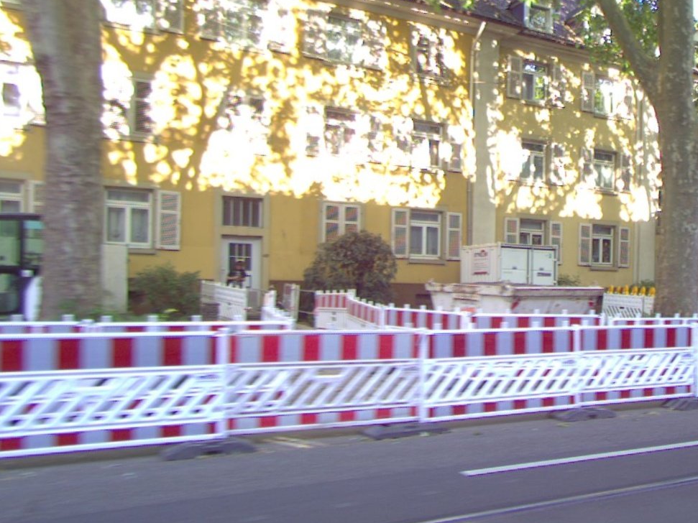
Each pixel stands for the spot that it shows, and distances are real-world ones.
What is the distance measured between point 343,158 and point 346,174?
0.51 meters

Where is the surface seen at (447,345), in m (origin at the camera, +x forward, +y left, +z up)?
(7.63, -1.07, -0.88)

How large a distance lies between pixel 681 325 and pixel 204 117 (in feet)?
52.2

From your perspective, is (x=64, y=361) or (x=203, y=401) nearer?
(x=64, y=361)

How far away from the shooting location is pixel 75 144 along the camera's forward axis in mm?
9516

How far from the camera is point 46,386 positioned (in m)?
7.83

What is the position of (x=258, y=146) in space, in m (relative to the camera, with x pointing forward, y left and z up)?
(21.98, 2.59, 3.27)

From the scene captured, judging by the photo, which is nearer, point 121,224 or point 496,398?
point 496,398

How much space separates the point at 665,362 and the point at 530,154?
55.2 feet

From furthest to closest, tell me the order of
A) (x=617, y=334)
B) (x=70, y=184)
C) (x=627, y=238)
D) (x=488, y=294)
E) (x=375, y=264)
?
(x=627, y=238), (x=375, y=264), (x=488, y=294), (x=70, y=184), (x=617, y=334)

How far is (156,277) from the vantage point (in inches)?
721

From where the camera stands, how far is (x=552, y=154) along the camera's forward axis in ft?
86.2

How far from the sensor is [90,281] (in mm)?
9738

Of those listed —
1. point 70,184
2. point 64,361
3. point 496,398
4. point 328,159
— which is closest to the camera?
point 64,361

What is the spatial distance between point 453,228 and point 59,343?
1893cm

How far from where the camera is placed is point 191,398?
7.92 m

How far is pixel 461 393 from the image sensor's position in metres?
9.36

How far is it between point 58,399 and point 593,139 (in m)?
23.7

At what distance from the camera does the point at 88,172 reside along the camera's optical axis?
9.65 m

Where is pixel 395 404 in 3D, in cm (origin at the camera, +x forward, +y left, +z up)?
(752, -50, -145)

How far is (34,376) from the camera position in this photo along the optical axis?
7.83m

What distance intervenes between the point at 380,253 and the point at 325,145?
4.11m

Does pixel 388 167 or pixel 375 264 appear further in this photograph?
pixel 388 167
